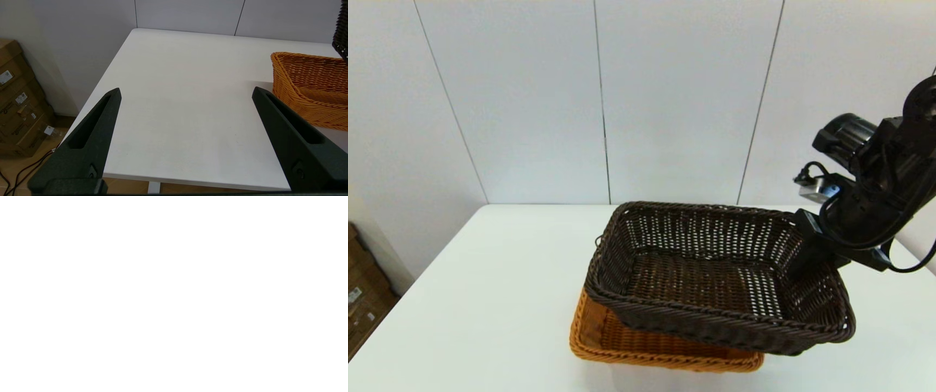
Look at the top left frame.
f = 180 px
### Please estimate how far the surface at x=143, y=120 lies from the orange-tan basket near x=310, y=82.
43 cm

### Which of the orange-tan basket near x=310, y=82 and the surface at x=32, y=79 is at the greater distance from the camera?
the surface at x=32, y=79

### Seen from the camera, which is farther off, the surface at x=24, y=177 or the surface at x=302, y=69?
the surface at x=24, y=177

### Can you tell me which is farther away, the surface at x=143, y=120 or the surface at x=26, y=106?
the surface at x=26, y=106

